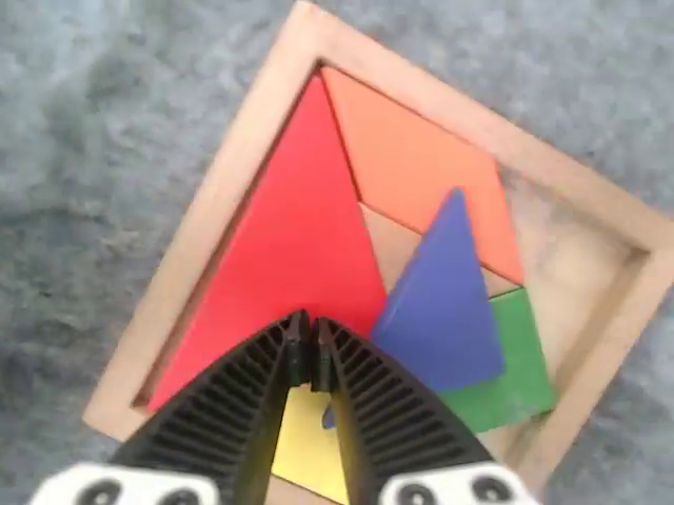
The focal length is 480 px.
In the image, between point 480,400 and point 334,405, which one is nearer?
point 334,405

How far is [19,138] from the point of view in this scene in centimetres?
12.6

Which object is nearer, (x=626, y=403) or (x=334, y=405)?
(x=334, y=405)

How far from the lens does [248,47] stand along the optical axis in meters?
0.126

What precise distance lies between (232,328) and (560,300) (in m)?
0.093

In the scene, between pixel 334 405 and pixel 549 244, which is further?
pixel 549 244

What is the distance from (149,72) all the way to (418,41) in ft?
0.234

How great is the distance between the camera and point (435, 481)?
74 mm

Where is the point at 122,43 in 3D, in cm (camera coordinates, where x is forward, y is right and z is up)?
(12.4, -5.4, 5.2)

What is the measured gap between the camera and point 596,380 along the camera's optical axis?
0.441 feet

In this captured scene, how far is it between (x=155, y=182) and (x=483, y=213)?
8.8 centimetres

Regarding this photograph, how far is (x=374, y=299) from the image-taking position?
12.9 cm

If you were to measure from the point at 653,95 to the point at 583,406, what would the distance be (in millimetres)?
89

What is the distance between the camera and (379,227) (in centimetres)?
12.6

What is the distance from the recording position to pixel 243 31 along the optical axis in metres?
0.125

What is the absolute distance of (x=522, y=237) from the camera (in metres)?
0.135

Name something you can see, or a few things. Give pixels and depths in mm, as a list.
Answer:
- blue triangle (442, 300): 125 mm
- square wooden tray (222, 210): 125 mm
- large red triangle (296, 233): 125 mm

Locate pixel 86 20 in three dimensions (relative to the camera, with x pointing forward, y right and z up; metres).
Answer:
(0.123, -0.063, 0.058)
